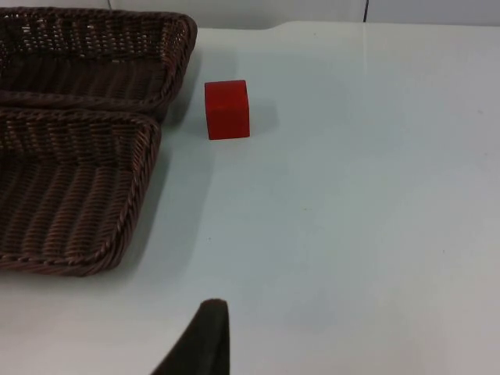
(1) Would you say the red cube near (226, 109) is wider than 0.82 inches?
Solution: yes
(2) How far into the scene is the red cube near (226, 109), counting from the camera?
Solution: 0.54 meters
